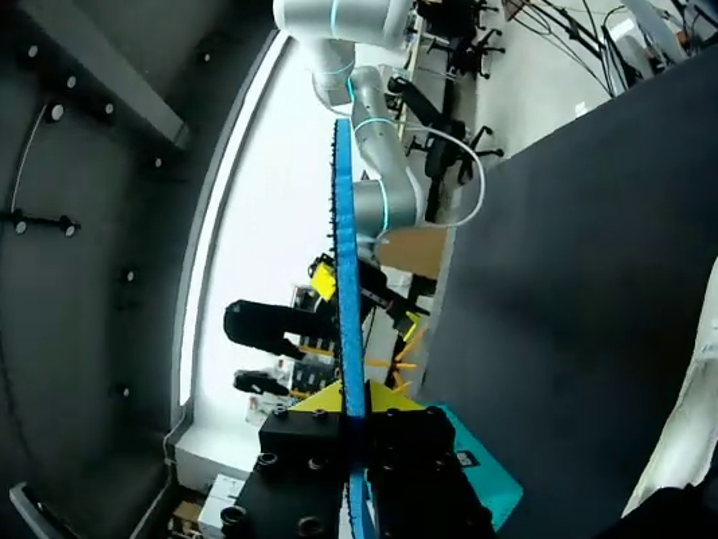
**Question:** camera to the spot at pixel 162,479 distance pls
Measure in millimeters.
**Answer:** 2358 mm

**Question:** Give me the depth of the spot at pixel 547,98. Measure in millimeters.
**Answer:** 1387 mm

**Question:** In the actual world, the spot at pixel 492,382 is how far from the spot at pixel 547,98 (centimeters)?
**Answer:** 196.8 cm

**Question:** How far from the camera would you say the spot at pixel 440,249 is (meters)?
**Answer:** 2.404 m

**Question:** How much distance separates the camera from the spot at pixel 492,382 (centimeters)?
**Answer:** 53.0 cm

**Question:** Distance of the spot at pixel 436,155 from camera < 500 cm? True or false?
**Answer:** True

